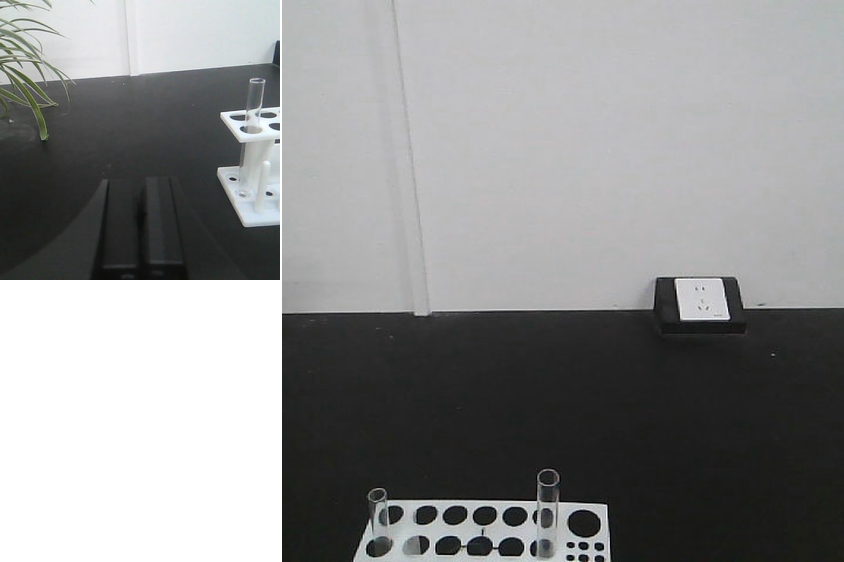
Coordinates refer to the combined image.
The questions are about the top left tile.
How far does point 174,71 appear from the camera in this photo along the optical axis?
87.3cm

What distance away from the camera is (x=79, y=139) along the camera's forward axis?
1.709ft

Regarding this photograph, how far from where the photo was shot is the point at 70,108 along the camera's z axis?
0.652 meters

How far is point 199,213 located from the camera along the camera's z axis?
348mm

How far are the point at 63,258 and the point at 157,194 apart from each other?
0.040m

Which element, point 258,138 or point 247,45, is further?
point 247,45

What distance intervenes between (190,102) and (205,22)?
0.314m

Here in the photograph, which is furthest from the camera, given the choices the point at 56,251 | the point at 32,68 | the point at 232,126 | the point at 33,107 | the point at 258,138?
the point at 32,68

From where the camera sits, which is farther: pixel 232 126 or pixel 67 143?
pixel 67 143

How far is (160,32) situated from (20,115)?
45.0cm

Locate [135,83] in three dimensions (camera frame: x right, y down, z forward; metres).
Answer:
(-0.012, -0.158, 0.793)

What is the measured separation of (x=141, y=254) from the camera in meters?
0.079

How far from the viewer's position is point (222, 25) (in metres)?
0.828

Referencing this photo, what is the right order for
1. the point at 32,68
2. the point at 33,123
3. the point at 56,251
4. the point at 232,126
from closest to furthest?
the point at 56,251 → the point at 232,126 → the point at 33,123 → the point at 32,68

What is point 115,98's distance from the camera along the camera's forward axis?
699 millimetres

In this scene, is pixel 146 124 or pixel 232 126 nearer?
pixel 232 126

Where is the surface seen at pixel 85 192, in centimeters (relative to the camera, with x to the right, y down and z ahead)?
(-7.4, 7.1, 38.9)

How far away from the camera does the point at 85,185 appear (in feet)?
1.324

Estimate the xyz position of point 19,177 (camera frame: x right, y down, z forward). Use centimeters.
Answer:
(-17.7, 5.5, 42.7)

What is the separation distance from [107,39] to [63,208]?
1.906 ft

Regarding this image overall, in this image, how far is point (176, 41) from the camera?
0.837m

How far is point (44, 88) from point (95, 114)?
0.824 ft

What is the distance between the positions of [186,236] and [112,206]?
0.028 metres
